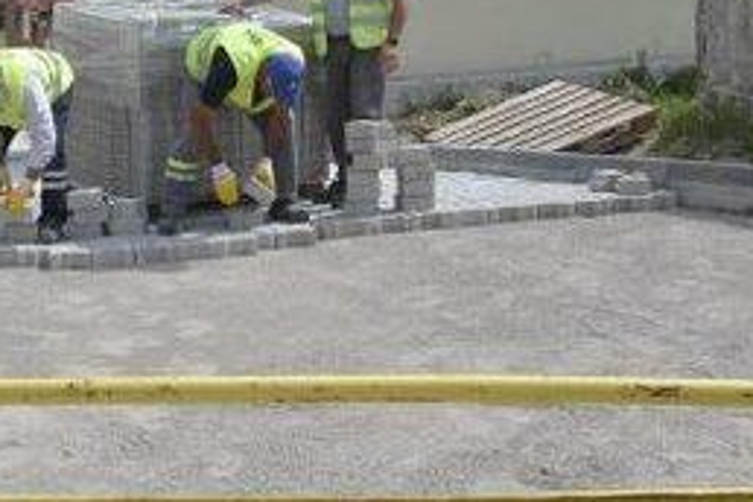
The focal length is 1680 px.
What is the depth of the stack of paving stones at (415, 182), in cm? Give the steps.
Edge pixels: (414, 143), (414, 212)
Physical span: about 40.6 cm
Span in the image = 212 - 143 = 69 px
Distance = focal length * physical span / span in the image = 1680 * 40.6 / 69 = 988.5 cm
